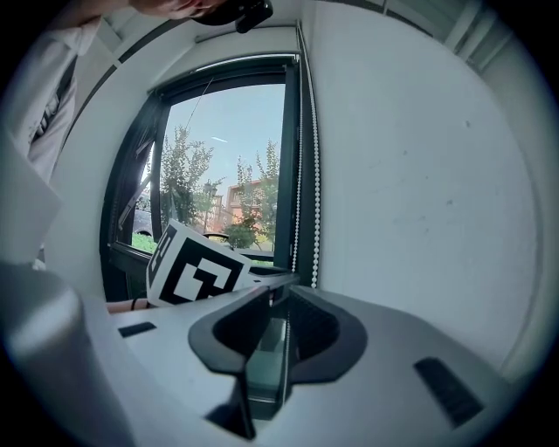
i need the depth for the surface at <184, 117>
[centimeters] 45.9
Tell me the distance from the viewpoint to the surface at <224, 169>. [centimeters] 48.5
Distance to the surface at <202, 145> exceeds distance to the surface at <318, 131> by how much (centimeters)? 23.1
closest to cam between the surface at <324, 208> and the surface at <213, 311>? surface at <213, 311>
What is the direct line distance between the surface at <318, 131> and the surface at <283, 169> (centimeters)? 11.3
